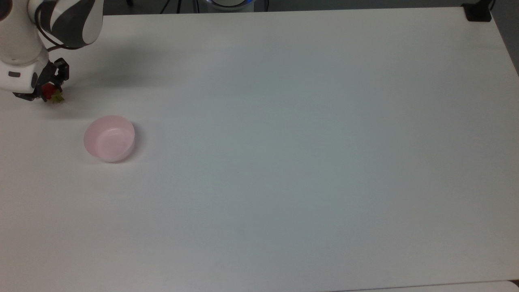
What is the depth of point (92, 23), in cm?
69.9
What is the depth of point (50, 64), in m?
0.811
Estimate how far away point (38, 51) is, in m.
0.729
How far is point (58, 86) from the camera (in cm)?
92.0
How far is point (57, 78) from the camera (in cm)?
90.8
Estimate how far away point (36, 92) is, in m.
0.877
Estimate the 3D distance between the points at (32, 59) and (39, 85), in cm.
13.3
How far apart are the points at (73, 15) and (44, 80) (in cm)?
22.3
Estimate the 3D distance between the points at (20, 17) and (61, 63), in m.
0.238
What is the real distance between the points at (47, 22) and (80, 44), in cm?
6.5
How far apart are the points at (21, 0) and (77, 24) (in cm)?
9.7
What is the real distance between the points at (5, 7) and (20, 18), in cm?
2.9
